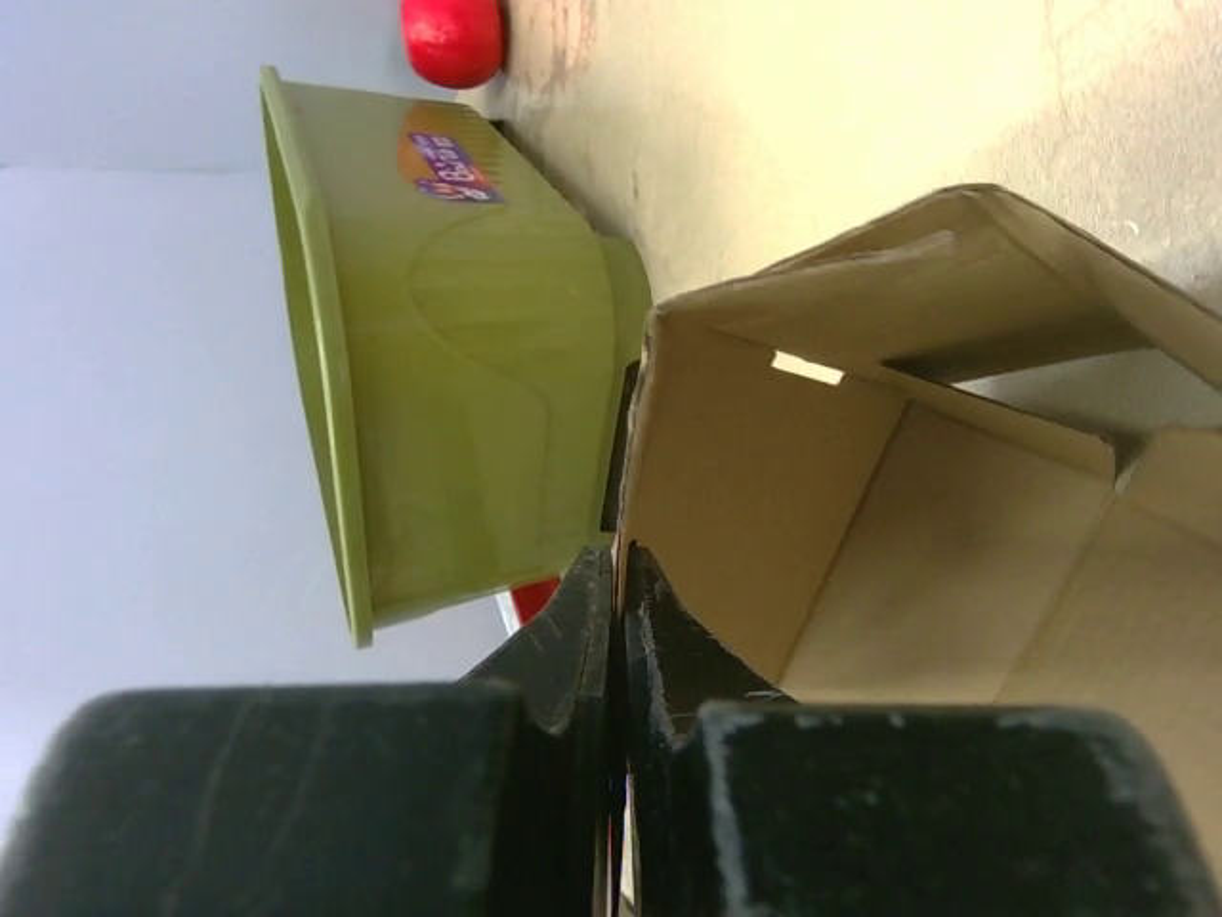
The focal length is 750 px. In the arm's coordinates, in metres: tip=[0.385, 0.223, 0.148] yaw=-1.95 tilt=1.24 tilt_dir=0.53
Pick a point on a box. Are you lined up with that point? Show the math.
Box: pixel (888, 535)
Going straight down, the gripper lands at: (1032, 493)
Offset right in the picture ≈ -0.035 m
Offset up in the picture ≈ -0.020 m
Picture right, in the arm's axes = (cos(yaw), sin(yaw)) = (cos(-1.95), sin(-1.95)) = (-0.370, -0.929)
Picture up, in the arm's axes = (-sin(yaw), cos(yaw)) = (0.929, -0.370)
Move = offset right · picture right + offset up · picture up = -0.035 · (-0.370, -0.929) + (-0.020) · (0.929, -0.370) = (-0.006, 0.040) m
Goal = tip + move = (0.385, 0.223) + (-0.006, 0.040) = (0.379, 0.263) m
Length of the move = √((-0.006)² + 0.040²) = 0.040 m
Lined up (within 0.02 m)? 0.040 ≥ 0.02, so no
